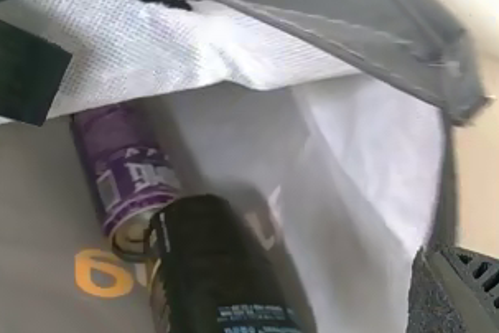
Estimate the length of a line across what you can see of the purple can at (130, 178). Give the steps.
Physical size: about 5.3 cm
Endpoints: (91, 192), (170, 166)
Apparent size = sqrt((170 - 91)^2 + (192 - 166)^2) = 83 px
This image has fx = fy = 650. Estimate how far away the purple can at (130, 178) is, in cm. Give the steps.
Distance = focal length * physical size / apparent size = 650 * 5.3 / 83 = 41.5 cm
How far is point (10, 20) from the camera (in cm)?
16.8
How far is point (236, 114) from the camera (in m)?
0.445
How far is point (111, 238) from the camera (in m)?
0.398
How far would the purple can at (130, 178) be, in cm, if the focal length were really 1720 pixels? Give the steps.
Distance = focal length * physical size / apparent size = 1720 * 5.3 / 83 = 109.8 cm
